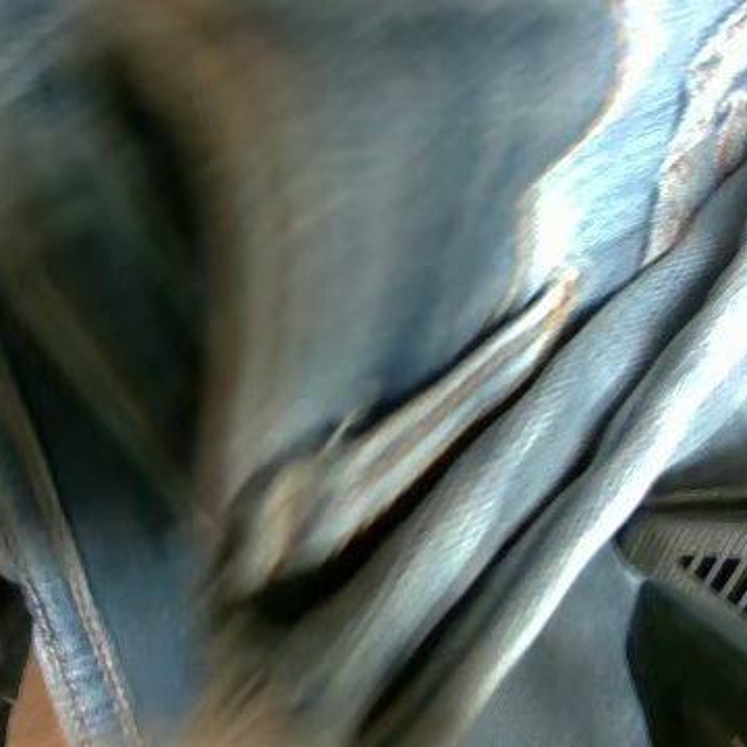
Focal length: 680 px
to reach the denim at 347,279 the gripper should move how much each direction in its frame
0.2 inches right / 1.5 inches up / 1.4 inches forward
